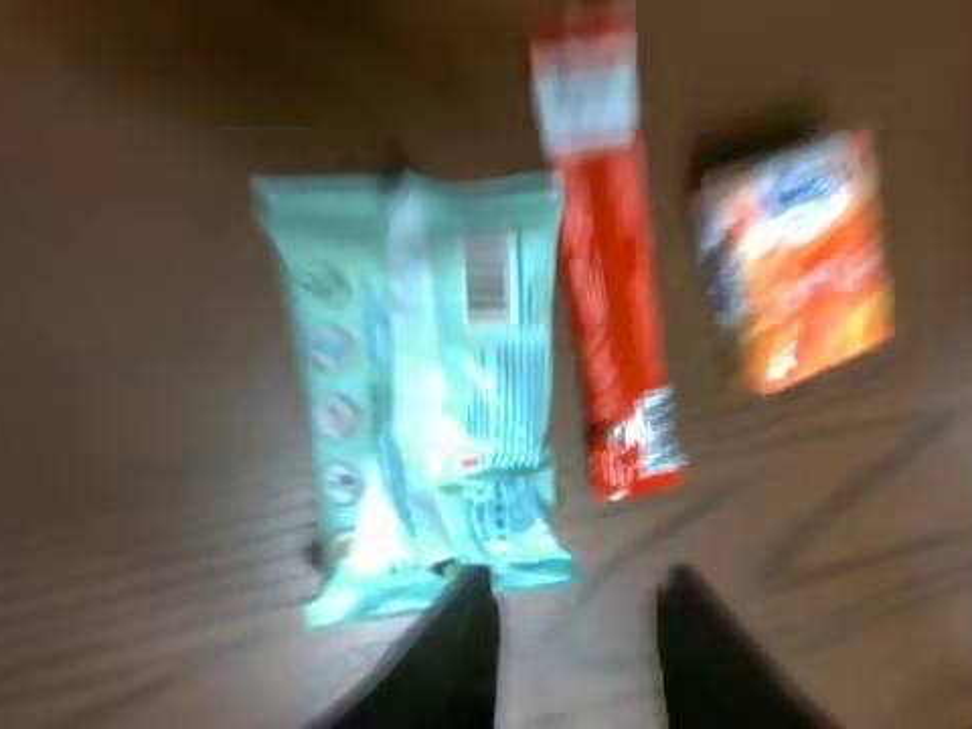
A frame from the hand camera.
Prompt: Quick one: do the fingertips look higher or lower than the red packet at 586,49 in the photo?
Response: In the photo, the fingertips appear lower than the red packet at 586,49.

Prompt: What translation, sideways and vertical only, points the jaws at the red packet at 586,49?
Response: About 0.4cm right and 7.0cm up.

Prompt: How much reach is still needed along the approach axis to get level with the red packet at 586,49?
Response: It's 15.8cm.

